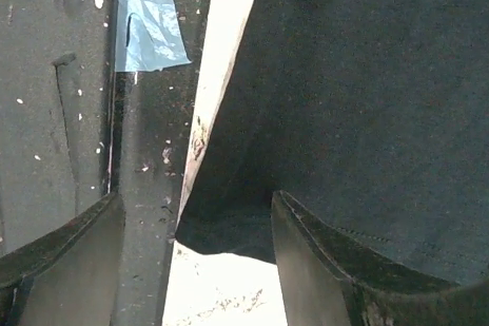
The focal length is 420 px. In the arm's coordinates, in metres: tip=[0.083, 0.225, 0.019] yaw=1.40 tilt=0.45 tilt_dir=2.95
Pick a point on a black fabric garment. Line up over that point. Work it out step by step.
Black fabric garment: at (385, 100)
Where the gripper would land: (197, 191)
Gap right in the picture ≈ 0.065 m
Gap up in the picture ≈ 0.035 m
Picture right, in the arm's axes = (cos(yaw), sin(yaw)) = (cos(1.40), sin(1.40)) = (0.170, 0.985)
Picture up, in the arm's axes = (-sin(yaw), cos(yaw)) = (-0.985, 0.170)
Move = gap right × picture right + gap up × picture up = 0.065 × (0.170, 0.985) + 0.035 × (-0.985, 0.170) = (-0.023, 0.070) m
Target = tip + move = (0.083, 0.225) + (-0.023, 0.070) = (0.060, 0.295) m
Distance to move = √((-0.023)² + 0.070²) = 0.074 m
Lined up before the move (within 0.02 m)? 0.074 ≥ 0.02, so no
